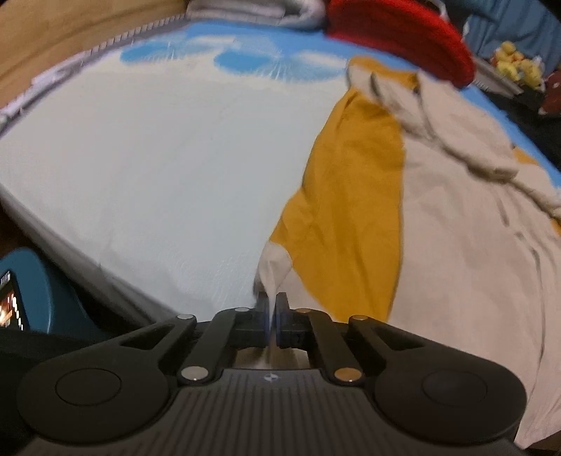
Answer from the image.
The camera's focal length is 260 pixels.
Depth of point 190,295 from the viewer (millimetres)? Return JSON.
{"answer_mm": 178}
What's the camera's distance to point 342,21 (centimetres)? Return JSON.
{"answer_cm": 65.5}
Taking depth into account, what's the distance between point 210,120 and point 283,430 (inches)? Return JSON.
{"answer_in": 13.3}
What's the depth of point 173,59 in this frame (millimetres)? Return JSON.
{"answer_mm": 459}
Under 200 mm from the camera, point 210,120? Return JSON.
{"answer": false}
